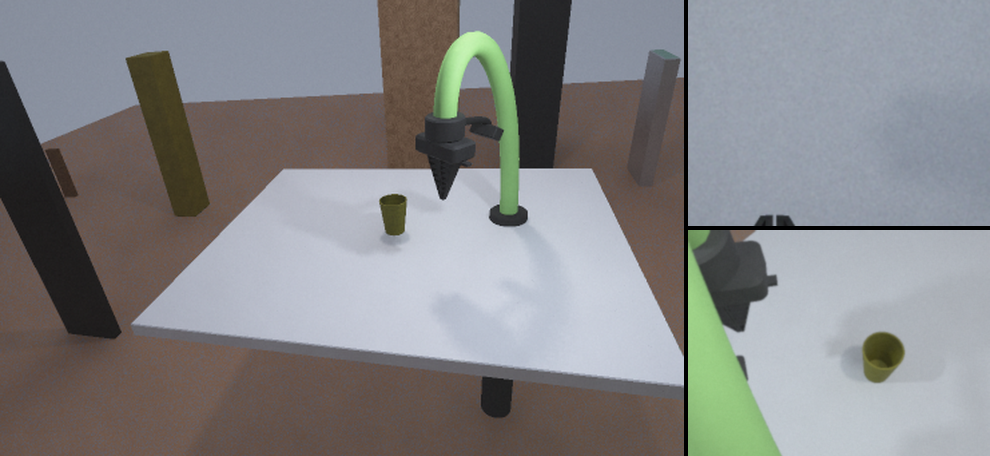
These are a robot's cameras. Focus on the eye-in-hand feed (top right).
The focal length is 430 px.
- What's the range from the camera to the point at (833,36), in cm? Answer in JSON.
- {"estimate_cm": 27.9}
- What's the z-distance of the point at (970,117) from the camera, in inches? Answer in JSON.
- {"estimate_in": 12.7}
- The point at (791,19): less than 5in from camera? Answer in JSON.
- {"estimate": false}
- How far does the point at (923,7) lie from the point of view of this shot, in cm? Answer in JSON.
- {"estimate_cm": 27.6}
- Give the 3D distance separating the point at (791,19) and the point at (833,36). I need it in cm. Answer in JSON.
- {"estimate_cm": 2.9}
